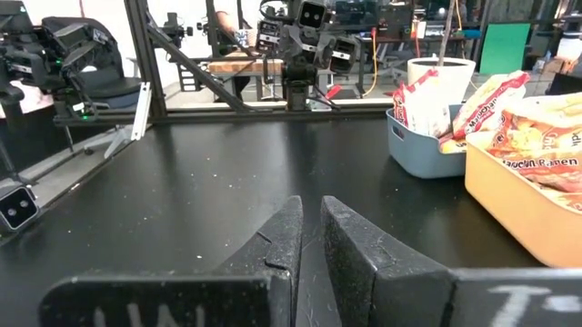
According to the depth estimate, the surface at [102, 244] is fourteen inches from the camera.
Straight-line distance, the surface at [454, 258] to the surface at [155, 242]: thirteen inches.
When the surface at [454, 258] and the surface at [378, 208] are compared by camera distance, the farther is the surface at [378, 208].
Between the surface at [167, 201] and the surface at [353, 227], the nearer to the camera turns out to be the surface at [353, 227].
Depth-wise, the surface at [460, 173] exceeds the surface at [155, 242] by four inches.
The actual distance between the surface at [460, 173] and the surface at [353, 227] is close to eighteen inches.
